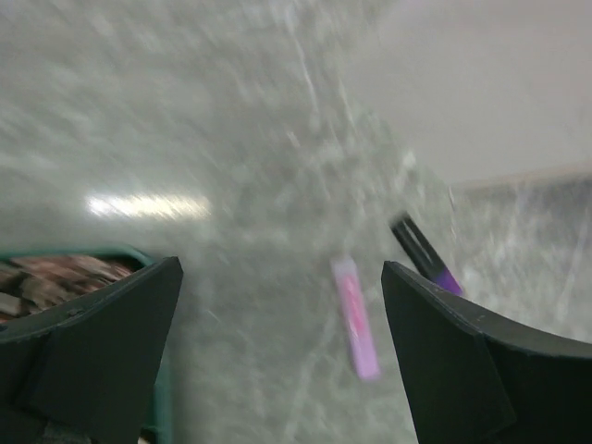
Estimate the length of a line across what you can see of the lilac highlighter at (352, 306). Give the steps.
True span ≈ 12.1 cm
Opposite edges: (342, 258), (369, 379)
Span in the image = √((369 − 342)² + (379 − 258)²) = 124 px
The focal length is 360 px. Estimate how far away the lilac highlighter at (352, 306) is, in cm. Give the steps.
Distance = focal length × true span / span in the image = 360 × 12.1 / 124 = 35.1 cm
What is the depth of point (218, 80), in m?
0.331
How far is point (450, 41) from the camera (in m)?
0.244
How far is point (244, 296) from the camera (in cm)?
33.3
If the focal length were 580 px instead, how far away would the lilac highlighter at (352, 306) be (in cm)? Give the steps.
Distance = focal length × true span / span in the image = 580 × 12.1 / 124 = 56.6 cm
